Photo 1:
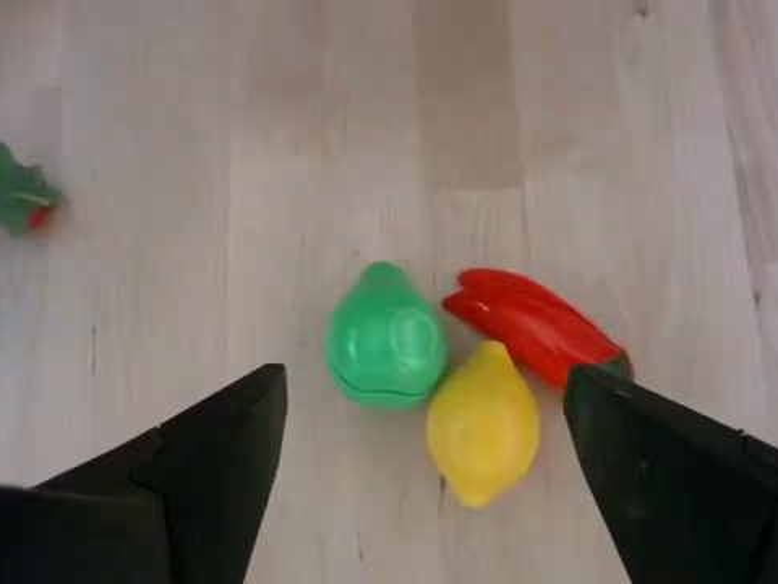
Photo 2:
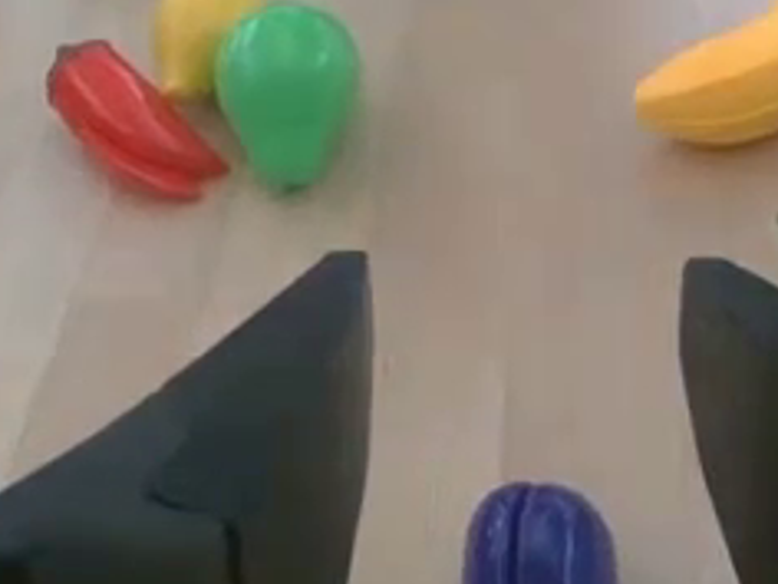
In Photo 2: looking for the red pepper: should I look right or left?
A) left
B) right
A
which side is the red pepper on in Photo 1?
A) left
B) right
B
